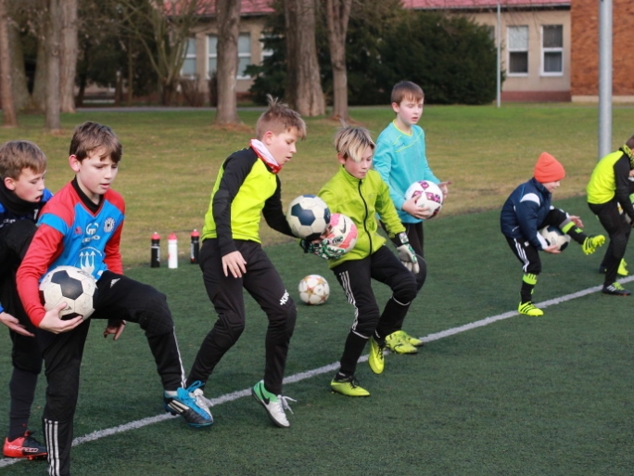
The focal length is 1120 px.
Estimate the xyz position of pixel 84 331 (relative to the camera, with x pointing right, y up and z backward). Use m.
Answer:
(-1.16, -0.47, -5.55)

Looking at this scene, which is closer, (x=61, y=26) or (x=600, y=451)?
(x=600, y=451)

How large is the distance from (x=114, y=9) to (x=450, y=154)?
2791cm

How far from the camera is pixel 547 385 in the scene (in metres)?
7.91

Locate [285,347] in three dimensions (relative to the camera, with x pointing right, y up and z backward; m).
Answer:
(-0.19, -0.67, -6.86)

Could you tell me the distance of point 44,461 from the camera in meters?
6.30

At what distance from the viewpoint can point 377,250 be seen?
7645 mm

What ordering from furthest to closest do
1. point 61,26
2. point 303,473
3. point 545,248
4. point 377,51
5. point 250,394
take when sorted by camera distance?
1. point 377,51
2. point 61,26
3. point 545,248
4. point 250,394
5. point 303,473

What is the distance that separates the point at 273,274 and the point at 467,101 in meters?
48.0

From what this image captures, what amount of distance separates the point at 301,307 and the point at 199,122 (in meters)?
28.0

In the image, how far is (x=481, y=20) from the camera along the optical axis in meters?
58.3

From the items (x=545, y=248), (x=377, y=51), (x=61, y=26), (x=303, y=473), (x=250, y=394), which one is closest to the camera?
(x=303, y=473)

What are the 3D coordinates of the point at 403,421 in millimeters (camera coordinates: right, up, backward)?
(537, -1144, -7069)

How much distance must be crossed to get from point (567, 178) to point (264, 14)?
35.1 meters

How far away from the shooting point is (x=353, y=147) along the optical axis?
7265mm

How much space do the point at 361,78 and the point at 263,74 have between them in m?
4.85

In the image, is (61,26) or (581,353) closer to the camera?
(581,353)

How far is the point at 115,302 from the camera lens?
228 inches

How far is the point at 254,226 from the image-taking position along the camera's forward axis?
265 inches

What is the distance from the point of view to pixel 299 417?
282 inches

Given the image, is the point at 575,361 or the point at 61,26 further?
the point at 61,26

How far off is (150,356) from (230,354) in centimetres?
63

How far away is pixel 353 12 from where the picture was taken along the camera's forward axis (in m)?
44.9
